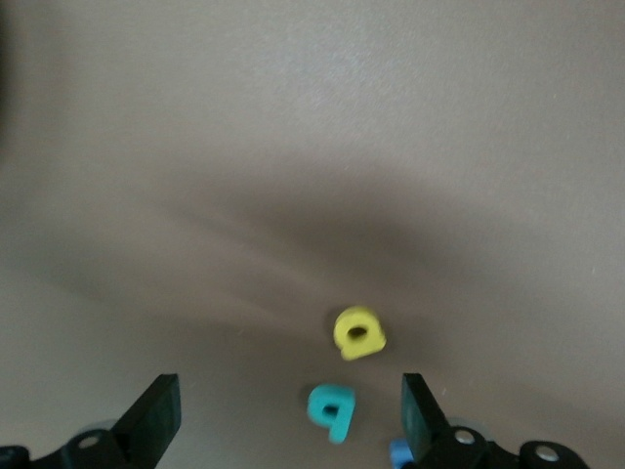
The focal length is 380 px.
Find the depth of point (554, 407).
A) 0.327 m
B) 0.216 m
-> B) 0.216 m
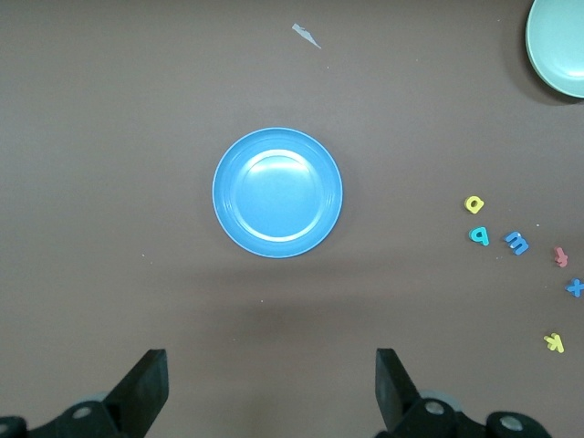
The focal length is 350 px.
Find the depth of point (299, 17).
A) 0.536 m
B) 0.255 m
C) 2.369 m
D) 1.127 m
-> A) 0.536 m
